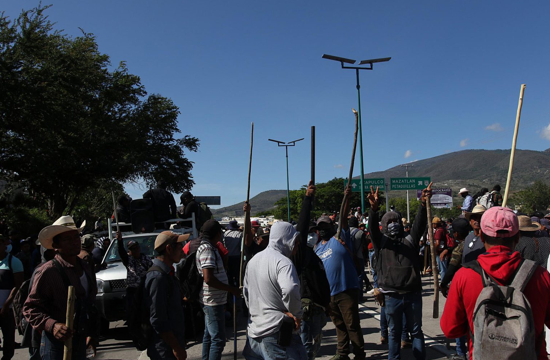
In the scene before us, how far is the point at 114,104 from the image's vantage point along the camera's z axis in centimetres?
3157

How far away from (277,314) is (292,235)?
2.21 ft

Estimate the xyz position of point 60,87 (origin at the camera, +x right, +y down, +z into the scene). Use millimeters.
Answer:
(-9635, -4129, 19806)

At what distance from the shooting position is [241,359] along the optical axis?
6361 mm

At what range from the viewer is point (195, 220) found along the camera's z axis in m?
10.9

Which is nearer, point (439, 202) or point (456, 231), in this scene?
point (456, 231)

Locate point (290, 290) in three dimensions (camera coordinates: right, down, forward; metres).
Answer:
(0.12, 0.86, 3.44)

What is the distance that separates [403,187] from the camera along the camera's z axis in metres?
32.9

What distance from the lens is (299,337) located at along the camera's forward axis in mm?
3726

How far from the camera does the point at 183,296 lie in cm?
550

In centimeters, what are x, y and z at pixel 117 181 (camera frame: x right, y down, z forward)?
(-986, 10, 2768)

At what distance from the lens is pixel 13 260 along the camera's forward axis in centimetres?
634

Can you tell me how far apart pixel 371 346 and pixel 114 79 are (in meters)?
29.9

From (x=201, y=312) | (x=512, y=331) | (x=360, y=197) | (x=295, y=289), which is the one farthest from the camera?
(x=360, y=197)

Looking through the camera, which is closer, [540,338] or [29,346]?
[540,338]

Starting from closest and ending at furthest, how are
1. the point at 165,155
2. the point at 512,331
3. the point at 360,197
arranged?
the point at 512,331 < the point at 165,155 < the point at 360,197

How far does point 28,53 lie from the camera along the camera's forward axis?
17.8 metres

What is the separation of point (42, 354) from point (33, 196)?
21.2 m

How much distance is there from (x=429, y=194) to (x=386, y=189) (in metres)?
22.8

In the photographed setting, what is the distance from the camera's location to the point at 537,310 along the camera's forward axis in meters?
2.58

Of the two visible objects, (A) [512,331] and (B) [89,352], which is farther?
(B) [89,352]

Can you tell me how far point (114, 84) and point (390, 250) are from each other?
29708mm

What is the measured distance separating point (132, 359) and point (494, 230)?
574 cm
